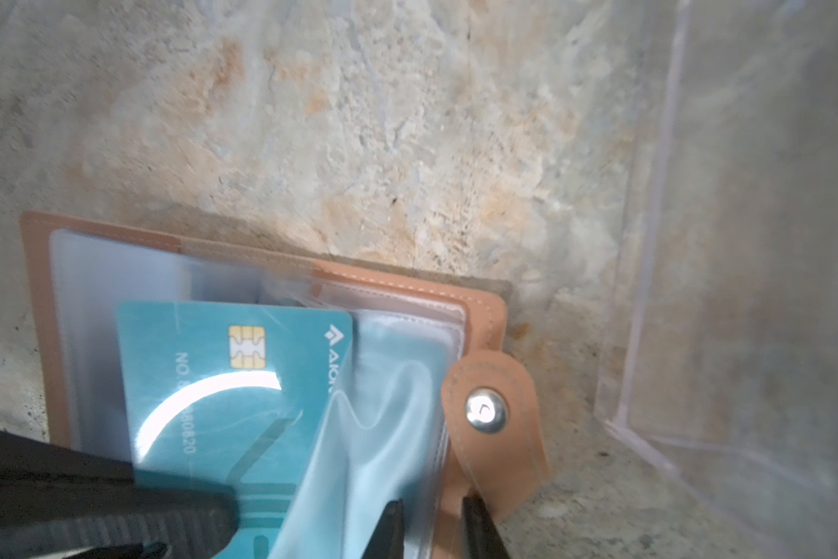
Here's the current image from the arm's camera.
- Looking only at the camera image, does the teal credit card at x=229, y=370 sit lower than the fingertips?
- No.
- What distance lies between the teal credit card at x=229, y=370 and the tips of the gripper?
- Measured at the fingertips, my distance to the teal credit card at x=229, y=370 is 0.07 m.
